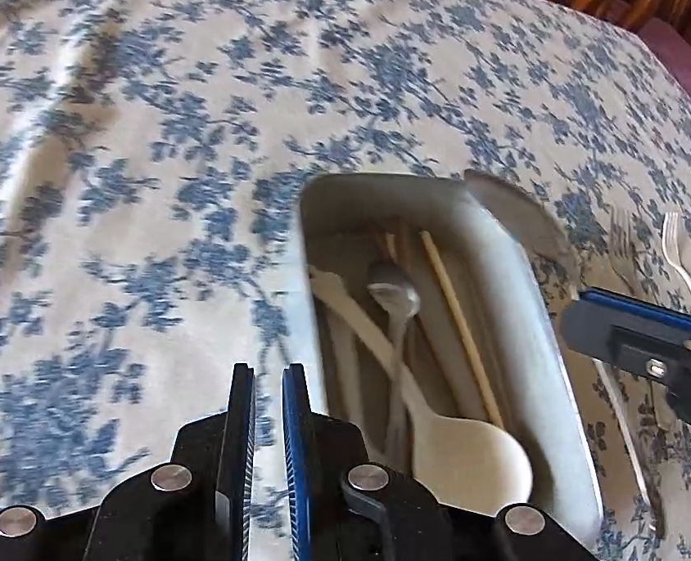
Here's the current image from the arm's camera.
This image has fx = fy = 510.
Prompt: I'd like the distance from the camera to the blue-flowered tablecloth near (107, 157). [cm] Answer in a sentence.
Response: That's 29.6 cm.

Prompt: camera to pixel (641, 304) longer than camera to the white spoon near (467, 460)?
Response: No.

Prompt: Check whether pixel (623, 148) lies at a greater depth than the metal spoon near (394, 292).
Response: Yes.

Prompt: If you measured from the camera, would pixel (196, 469) or the white utensil tray near (532, 323) be closer? Answer in a sentence.
Response: Pixel (196, 469) is the nearer one.

Prompt: Say how far the blue-flowered tablecloth near (107, 157) is from the white spoon near (467, 460). [cm] Answer in a sentence.
Response: The distance is about 28.0 cm.

Prompt: Let me know the depth of pixel (271, 150). [cm] Tell me briefly.
Response: Depth: 33.1 cm.

Prompt: I'd like the distance from the camera to pixel (2, 389). [cm] Tell me briefly.
Response: 20.3 cm.

Prompt: Depth to pixel (510, 476), please. [cm] Answer in a sentence.
Response: Its depth is about 22.2 cm.

